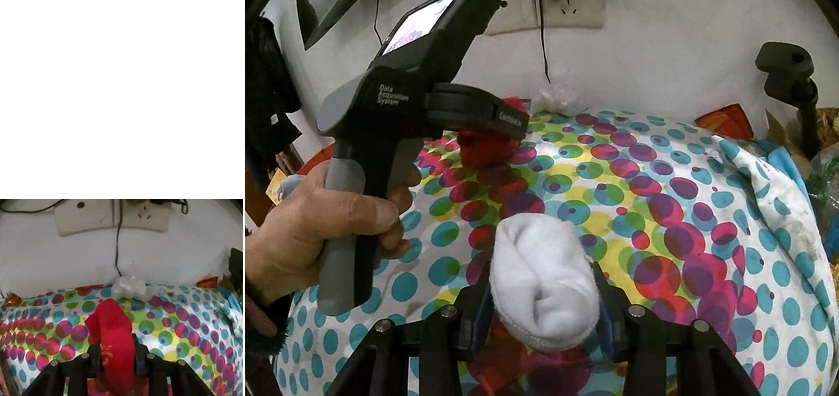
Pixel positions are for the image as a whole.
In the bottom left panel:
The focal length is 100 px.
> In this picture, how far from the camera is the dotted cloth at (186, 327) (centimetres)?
around 14.5 cm
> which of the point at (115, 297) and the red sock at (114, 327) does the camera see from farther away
the point at (115, 297)
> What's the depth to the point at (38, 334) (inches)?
around 5.0 in
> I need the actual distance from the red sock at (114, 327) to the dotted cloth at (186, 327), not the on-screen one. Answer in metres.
around 0.128 m
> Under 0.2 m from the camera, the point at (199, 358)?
yes
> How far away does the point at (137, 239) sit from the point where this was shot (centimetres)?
around 14.6 cm
